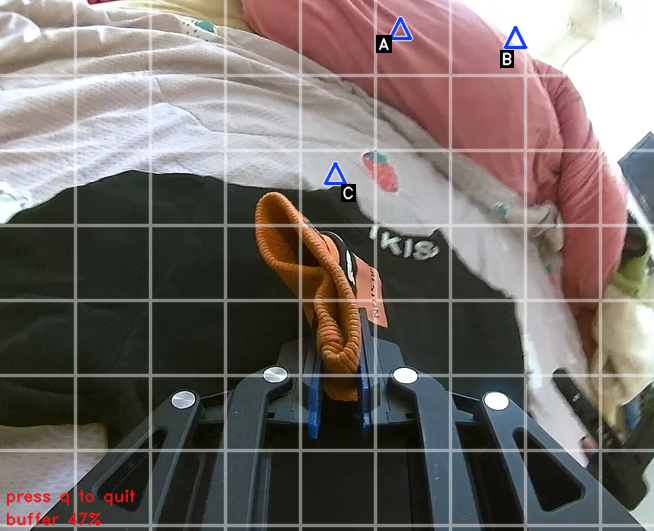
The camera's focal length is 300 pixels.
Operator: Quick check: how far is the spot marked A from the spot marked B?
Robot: 2.936 m
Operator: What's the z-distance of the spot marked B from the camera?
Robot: 1.780 m
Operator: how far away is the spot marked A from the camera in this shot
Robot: 0.317 m
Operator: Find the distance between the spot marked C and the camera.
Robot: 0.294 m
